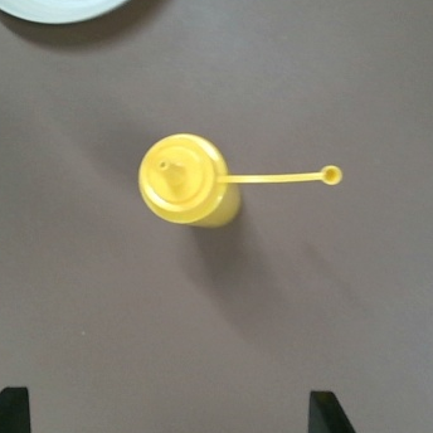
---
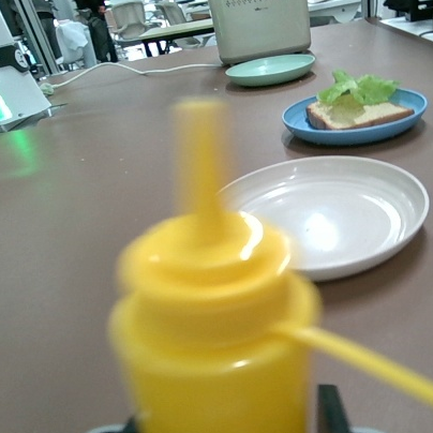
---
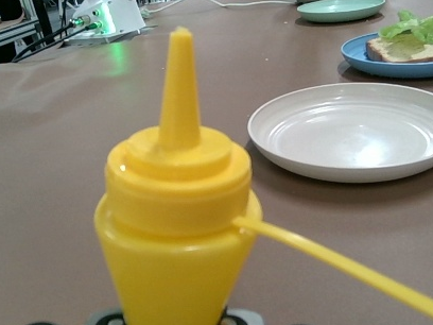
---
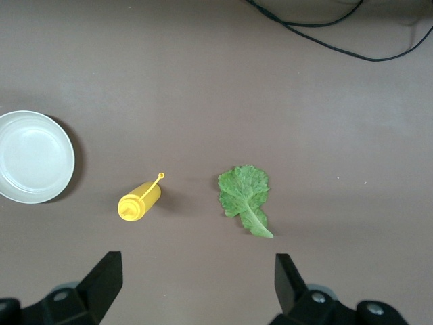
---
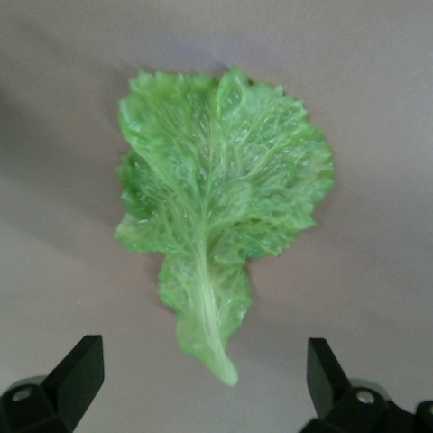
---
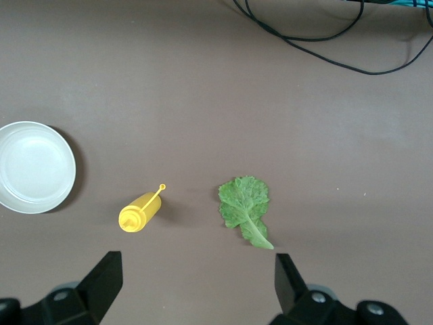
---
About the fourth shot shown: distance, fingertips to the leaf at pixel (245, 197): 412 mm.
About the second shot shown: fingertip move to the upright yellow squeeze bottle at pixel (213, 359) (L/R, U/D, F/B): Left by 5 mm, up by 39 mm, back by 54 mm.
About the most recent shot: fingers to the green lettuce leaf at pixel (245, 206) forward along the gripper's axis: 400 mm.
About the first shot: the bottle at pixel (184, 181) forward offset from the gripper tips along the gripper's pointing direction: 88 mm.
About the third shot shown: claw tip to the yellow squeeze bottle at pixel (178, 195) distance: 92 mm.
